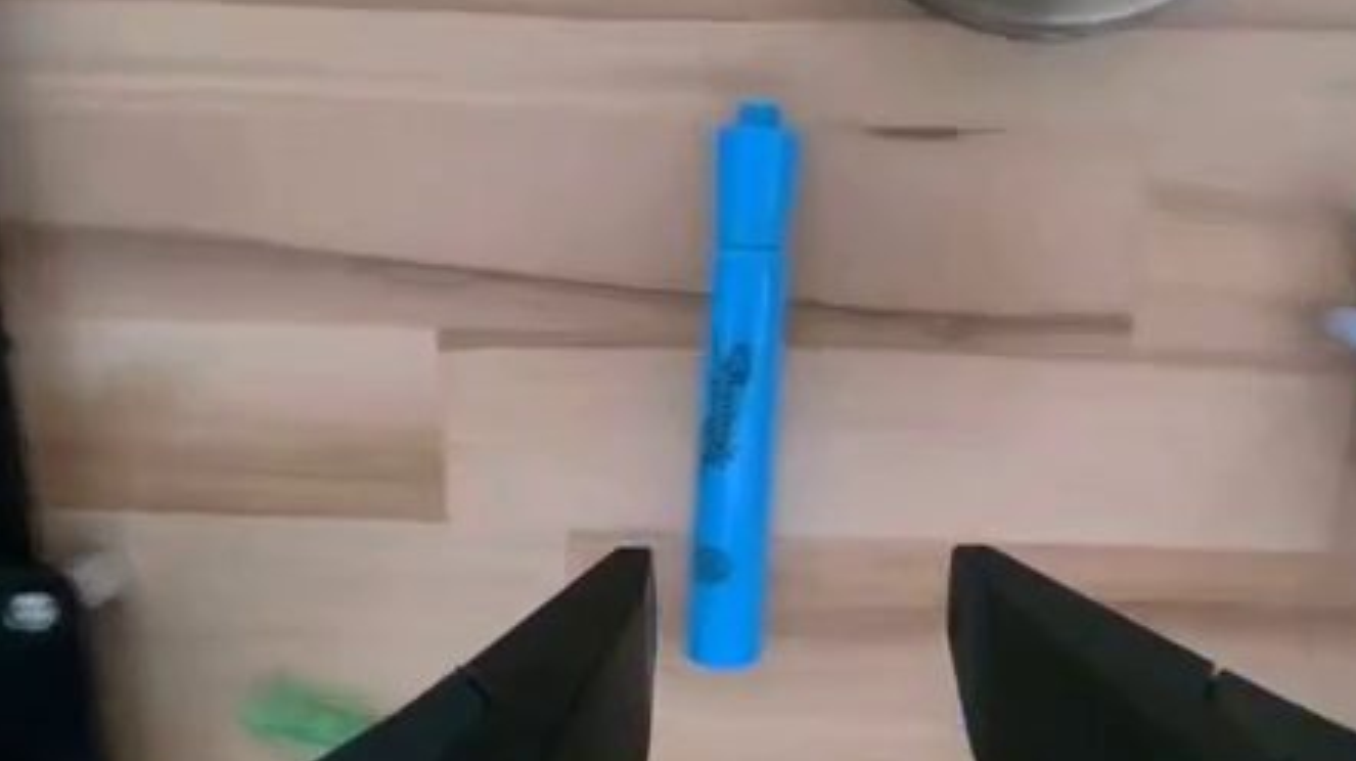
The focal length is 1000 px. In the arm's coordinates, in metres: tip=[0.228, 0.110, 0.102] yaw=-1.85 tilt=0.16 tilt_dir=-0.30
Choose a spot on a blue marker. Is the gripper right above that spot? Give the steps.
Blue marker: pixel (737, 391)
Going straight down, the gripper lands at: (767, 426)
Error right in the picture ≈ -0.006 m
Error up in the picture ≈ 0.008 m
Picture right, in the arm's axes = (cos(yaw), sin(yaw)) = (cos(-1.85), sin(-1.85)) = (-0.276, -0.961)
Picture up, in the arm's axes = (-sin(yaw), cos(yaw)) = (0.961, -0.276)
Move = error right · picture right + error up · picture up = -0.006 · (-0.276, -0.961) + 0.008 · (0.961, -0.276) = (0.009, 0.004) m
New position = tip + move = (0.228, 0.110) + (0.009, 0.004) = (0.237, 0.114) m
Length of the move = √(0.009² + 0.004²) = 0.010 m
Lined up (within 0.02 m)? 0.010 < 0.02, so yes
